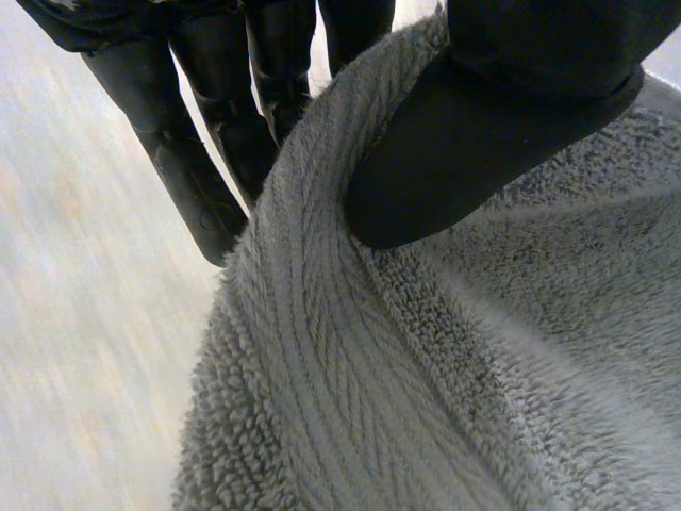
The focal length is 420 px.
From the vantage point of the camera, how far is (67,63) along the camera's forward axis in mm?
464

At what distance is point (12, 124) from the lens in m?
0.441

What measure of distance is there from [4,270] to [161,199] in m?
0.171

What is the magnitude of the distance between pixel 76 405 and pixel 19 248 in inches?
6.91

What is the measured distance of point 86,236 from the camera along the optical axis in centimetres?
45.6

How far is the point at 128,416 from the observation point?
455mm

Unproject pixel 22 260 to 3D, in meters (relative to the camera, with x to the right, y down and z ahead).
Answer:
(-0.334, 0.001, 0.434)

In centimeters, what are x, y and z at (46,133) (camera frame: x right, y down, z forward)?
(-32.2, -13.7, 45.1)

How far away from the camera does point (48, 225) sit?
1.459ft

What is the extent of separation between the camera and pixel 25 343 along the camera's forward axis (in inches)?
16.90

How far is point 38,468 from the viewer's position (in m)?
0.424

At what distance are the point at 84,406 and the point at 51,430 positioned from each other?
36mm

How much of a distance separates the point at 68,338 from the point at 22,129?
0.752 feet

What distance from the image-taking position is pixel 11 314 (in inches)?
16.82

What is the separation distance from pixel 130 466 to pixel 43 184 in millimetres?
320

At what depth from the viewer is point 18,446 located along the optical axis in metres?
0.420

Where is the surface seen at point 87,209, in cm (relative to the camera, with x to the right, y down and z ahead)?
(-28.1, -5.5, 45.9)

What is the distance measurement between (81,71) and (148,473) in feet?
1.496
